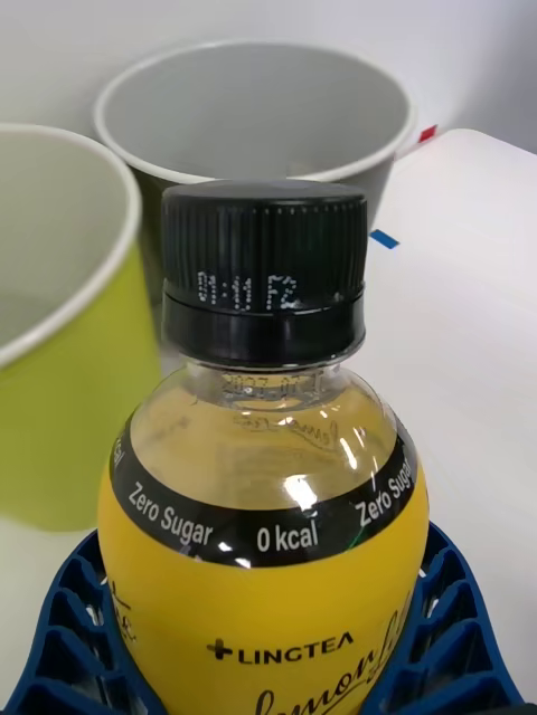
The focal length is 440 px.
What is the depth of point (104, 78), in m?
0.308
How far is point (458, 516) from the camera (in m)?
0.351
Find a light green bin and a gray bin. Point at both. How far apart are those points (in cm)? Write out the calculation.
Light green bin: pixel (67, 425), depth ≈ 22.6 cm
Gray bin: pixel (257, 112), depth ≈ 37.3 cm
Offset in the image plane ≈ 26.3 cm
Depth offset = 37.3 - 22.6 = 14.7 cm
Total distance = √(offset in the image plane² + depth offset²) = √(26.3² + 14.7²) = 30.1 cm
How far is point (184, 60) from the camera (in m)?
0.330
